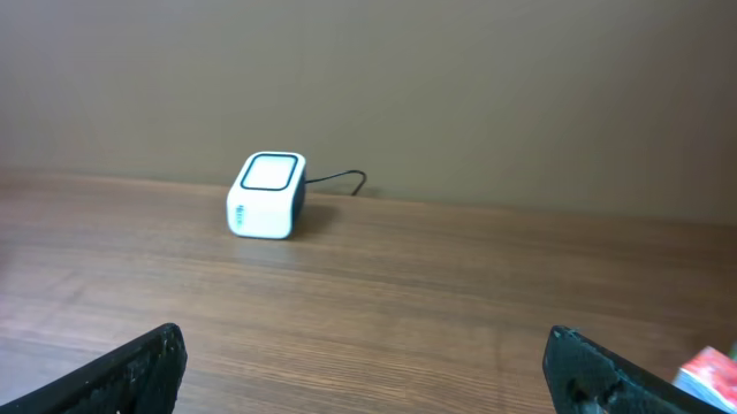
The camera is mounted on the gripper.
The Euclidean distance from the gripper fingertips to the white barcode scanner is 43 cm.
